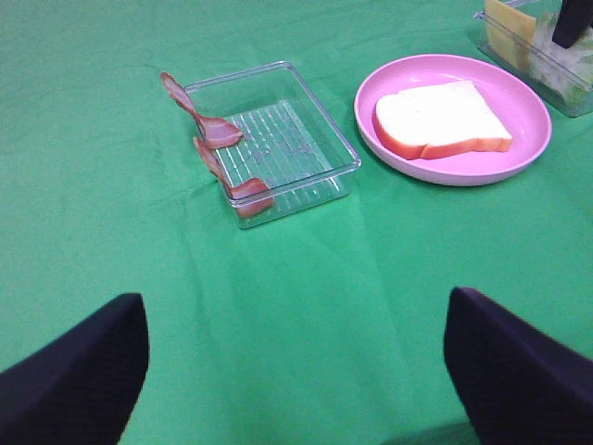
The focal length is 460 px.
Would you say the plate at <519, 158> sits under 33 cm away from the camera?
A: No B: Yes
A
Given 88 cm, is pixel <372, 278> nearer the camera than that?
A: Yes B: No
A
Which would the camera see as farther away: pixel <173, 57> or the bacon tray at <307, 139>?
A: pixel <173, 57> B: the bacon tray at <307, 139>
A
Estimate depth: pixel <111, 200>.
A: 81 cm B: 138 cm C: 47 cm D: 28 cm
C
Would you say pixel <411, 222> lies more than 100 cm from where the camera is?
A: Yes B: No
B
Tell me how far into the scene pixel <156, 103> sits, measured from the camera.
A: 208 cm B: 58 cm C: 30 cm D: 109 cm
B
